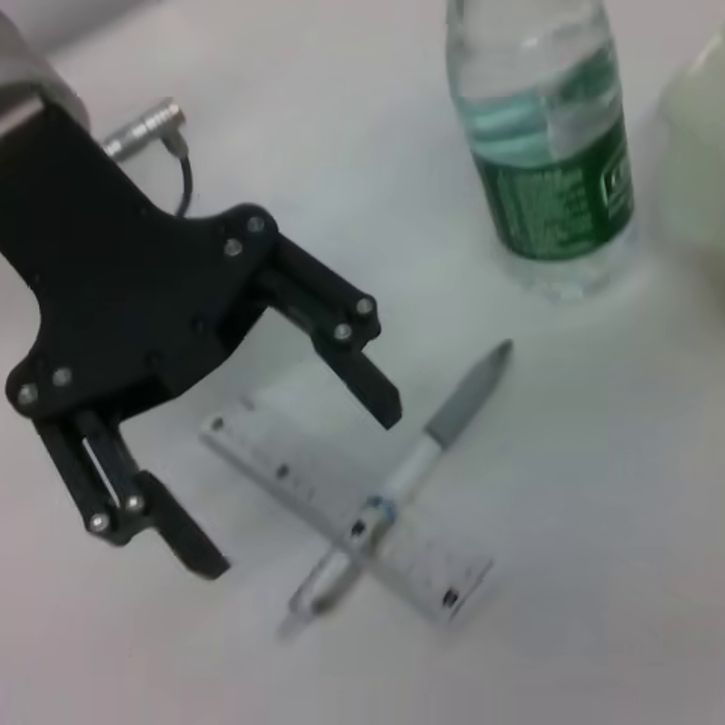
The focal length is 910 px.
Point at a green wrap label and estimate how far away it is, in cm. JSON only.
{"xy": [561, 210], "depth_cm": 34.8}
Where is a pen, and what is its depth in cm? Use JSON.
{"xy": [336, 573], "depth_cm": 34.0}
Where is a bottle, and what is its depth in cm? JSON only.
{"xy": [533, 74], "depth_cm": 31.0}
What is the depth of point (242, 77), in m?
0.576
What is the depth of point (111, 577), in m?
0.376
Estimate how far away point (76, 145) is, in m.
0.271
